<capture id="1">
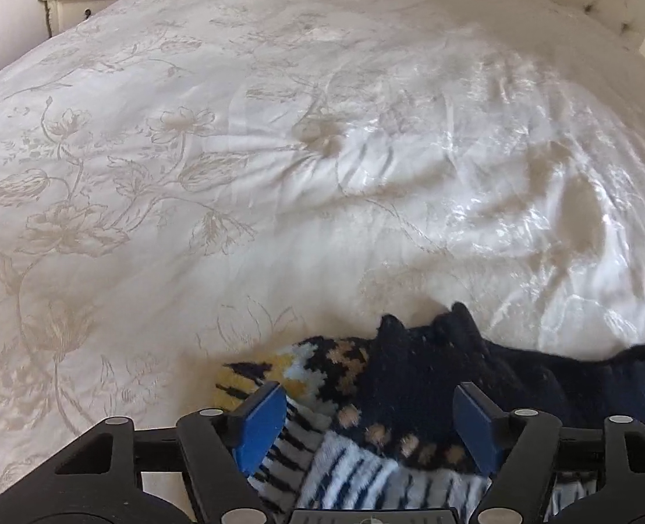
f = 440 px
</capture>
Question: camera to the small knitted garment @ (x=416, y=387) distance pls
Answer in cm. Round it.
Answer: 21

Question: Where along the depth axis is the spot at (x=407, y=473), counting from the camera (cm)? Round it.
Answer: 18

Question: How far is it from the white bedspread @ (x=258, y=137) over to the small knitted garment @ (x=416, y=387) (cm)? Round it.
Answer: 26

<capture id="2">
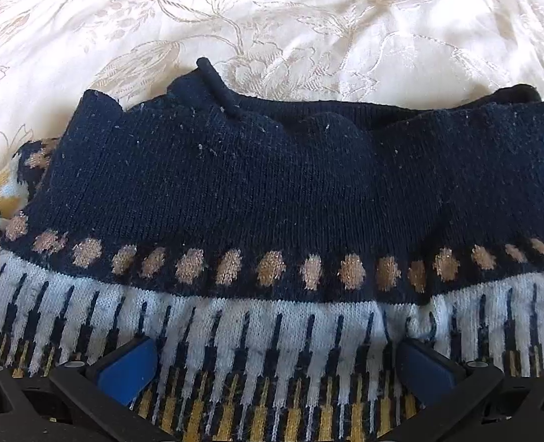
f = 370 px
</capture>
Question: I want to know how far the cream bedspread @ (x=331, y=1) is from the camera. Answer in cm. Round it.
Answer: 21

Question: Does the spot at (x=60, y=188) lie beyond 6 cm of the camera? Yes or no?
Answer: yes

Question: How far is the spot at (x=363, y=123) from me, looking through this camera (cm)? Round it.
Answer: 16

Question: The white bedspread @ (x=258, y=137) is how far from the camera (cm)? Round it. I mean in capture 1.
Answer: 37

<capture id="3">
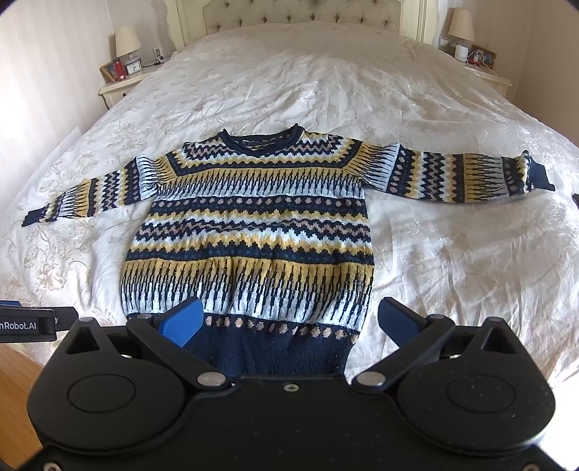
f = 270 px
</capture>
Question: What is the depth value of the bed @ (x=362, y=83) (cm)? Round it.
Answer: 77

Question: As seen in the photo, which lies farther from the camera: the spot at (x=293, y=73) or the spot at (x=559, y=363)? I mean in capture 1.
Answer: spot at (x=293, y=73)

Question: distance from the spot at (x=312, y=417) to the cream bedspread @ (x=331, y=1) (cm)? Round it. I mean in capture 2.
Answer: 23

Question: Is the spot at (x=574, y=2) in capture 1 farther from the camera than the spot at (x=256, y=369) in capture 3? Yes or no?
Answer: yes

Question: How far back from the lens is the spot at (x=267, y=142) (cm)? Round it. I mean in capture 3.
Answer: 55

